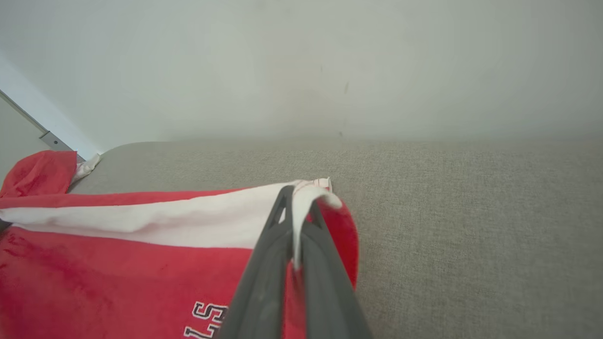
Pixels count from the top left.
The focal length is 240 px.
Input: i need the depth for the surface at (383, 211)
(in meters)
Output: 0.200 meters
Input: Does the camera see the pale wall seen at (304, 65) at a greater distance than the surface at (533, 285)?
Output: yes
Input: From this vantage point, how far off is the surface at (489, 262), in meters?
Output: 0.144 meters
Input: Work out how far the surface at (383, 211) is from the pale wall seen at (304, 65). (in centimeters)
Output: 29.7 centimeters
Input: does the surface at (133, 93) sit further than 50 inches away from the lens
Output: no
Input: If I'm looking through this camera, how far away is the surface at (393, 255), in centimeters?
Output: 16.7 centimeters
